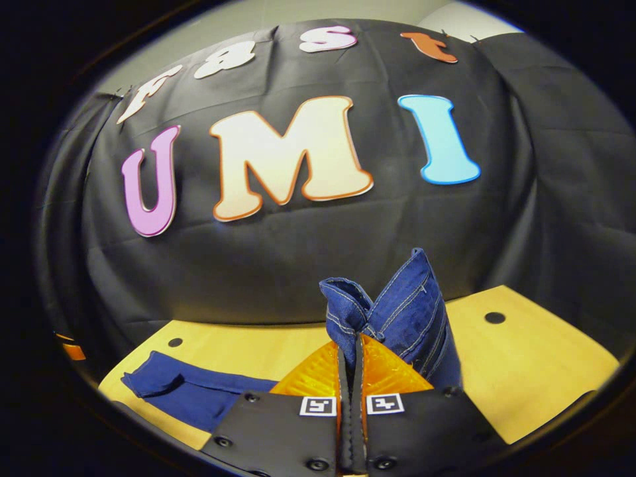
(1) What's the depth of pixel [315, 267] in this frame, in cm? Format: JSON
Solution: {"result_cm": 53.9}
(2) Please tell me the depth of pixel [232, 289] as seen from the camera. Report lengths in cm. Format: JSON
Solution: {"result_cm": 56.7}
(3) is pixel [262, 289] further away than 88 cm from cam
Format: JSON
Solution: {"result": false}
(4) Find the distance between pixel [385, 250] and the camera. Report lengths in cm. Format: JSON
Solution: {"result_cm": 50.8}
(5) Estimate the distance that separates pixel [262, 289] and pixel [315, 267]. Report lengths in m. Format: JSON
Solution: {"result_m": 0.168}
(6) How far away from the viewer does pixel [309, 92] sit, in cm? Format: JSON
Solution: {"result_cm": 45.1}
